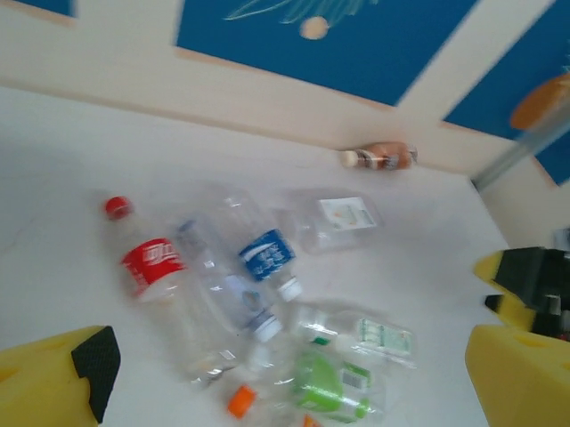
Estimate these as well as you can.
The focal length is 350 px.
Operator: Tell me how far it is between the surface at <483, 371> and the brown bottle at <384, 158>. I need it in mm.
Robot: 656 mm.
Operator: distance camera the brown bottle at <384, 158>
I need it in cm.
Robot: 70.7 cm.
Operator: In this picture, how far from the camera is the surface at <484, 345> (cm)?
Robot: 8.6 cm.
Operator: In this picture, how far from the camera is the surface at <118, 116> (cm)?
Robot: 54.8 cm.
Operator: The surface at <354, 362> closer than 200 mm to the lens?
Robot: No.
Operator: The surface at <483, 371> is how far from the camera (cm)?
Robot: 8.7 cm.
